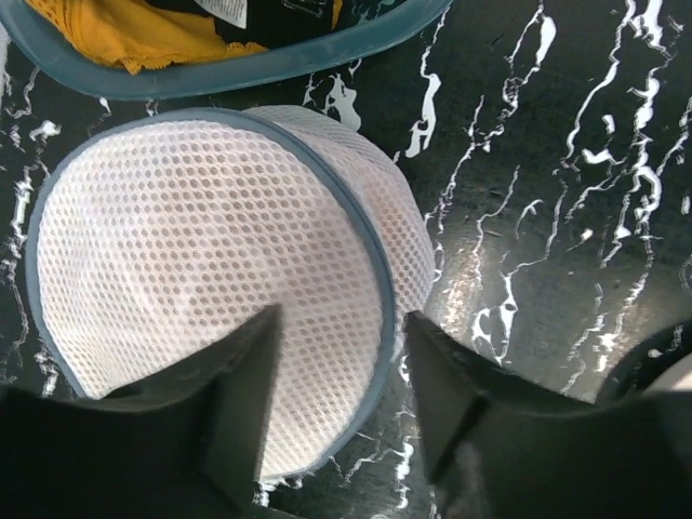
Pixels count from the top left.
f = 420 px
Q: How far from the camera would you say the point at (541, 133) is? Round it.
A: 10 inches
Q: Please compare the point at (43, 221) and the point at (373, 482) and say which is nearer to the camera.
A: The point at (43, 221)
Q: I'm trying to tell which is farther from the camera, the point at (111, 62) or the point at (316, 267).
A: The point at (111, 62)
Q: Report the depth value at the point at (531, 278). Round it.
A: 11 inches
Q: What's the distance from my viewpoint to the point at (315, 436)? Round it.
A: 7 inches
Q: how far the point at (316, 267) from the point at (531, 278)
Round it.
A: 7 inches
